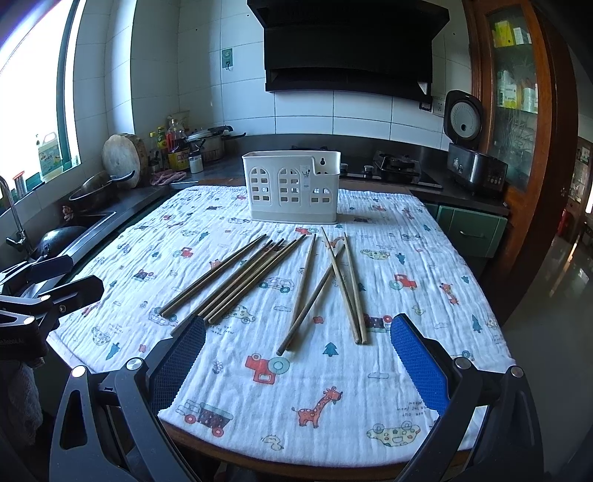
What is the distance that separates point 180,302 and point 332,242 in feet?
0.904

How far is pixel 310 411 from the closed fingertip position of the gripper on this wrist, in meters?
0.120

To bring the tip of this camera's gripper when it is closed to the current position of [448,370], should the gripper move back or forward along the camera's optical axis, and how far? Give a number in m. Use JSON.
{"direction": "back", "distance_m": 0.070}

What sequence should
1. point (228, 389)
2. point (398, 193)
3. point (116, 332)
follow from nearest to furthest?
point (228, 389) < point (116, 332) < point (398, 193)

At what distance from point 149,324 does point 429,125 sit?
4.867 feet

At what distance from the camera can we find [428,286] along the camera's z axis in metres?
0.307

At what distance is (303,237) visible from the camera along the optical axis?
0.421 meters

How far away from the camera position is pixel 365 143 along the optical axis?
3.729ft

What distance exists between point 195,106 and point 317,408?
1596 millimetres

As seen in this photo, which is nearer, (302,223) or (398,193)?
(302,223)

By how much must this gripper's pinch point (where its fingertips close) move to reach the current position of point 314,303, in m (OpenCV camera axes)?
(0.023, 0.030, 0.163)

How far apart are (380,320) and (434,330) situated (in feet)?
0.246

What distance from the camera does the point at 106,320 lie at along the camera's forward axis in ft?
0.820

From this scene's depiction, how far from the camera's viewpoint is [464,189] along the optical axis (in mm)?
820

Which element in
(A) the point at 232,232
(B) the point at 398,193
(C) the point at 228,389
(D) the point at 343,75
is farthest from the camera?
(D) the point at 343,75

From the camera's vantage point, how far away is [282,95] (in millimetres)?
1071

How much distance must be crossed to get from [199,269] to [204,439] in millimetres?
268

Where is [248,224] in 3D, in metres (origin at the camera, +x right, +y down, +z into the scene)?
(-0.101, -0.060, 0.485)

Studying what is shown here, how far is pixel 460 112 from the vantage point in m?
0.781

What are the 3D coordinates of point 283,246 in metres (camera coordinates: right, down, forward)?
(-0.021, -0.010, 0.402)

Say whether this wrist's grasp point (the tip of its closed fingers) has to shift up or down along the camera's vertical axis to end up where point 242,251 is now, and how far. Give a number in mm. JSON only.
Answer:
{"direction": "up", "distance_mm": 38}

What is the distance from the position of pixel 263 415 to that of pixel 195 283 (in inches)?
8.55

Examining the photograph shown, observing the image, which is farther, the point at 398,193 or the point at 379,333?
the point at 398,193

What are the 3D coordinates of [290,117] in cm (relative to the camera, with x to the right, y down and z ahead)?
(-2.8, -76.9, 114.3)

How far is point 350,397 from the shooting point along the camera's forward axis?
0.184 meters

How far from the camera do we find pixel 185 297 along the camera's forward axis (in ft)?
0.971

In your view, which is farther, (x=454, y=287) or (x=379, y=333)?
(x=454, y=287)
